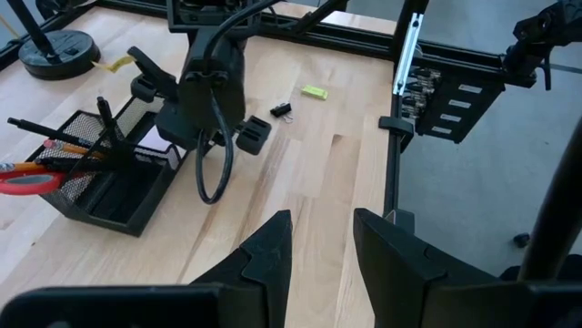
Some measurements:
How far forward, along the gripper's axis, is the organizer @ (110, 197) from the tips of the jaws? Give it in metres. The organizer @ (110, 197): 0.260 m.
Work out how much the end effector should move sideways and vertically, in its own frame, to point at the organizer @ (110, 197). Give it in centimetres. You'd move 25.8 cm to the left and 11.7 cm down.
